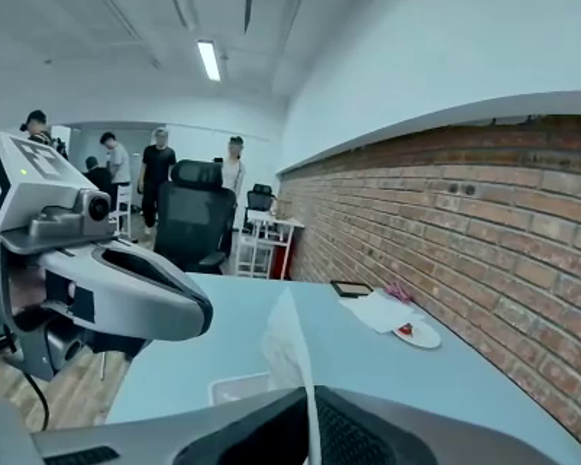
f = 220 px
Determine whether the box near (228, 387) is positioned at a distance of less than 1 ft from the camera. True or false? True.
